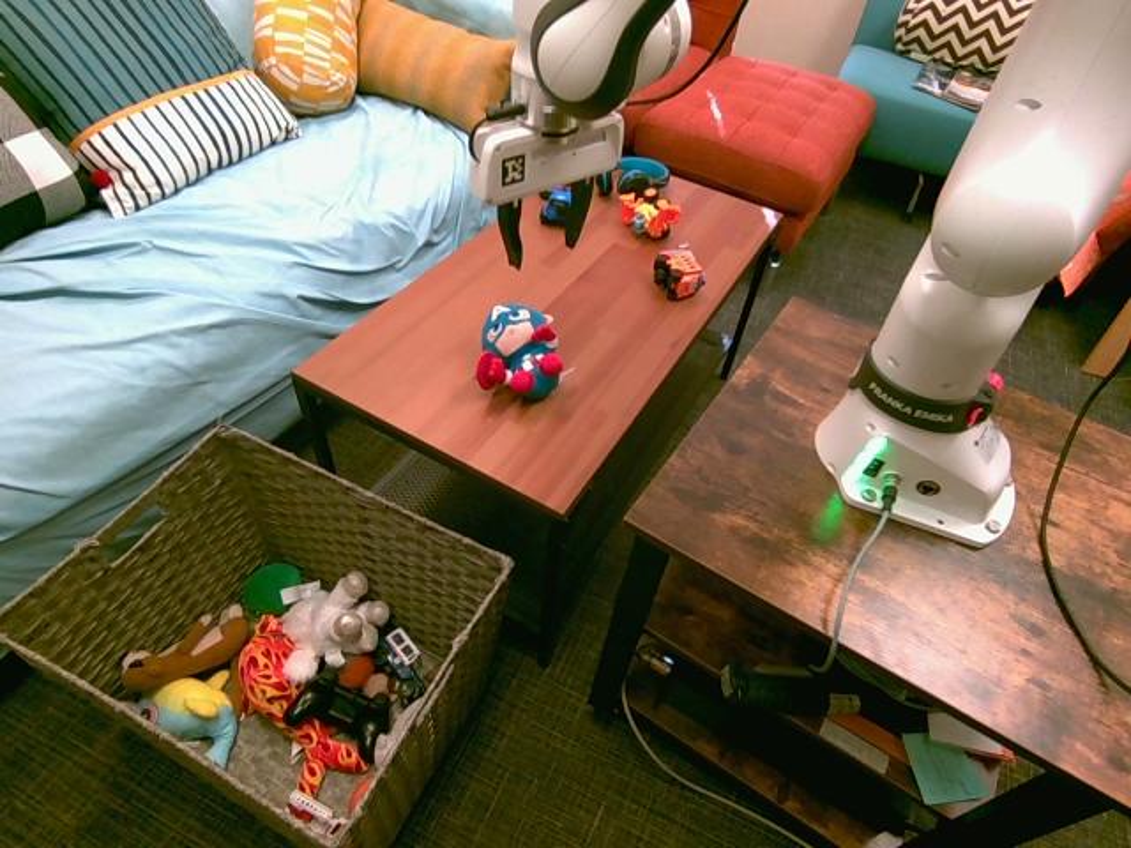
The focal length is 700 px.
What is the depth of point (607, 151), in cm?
81.6
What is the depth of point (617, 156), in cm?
83.1
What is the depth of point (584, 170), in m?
0.810
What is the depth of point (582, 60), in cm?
56.7
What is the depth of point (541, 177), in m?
0.775
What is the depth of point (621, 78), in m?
0.576
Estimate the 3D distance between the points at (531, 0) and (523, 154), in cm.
14.4
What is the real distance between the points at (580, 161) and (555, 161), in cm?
3.8
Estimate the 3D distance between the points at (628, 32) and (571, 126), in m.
0.185
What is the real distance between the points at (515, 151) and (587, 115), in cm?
14.2
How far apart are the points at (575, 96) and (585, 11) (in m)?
0.063
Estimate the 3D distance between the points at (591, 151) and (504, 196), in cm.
12.5
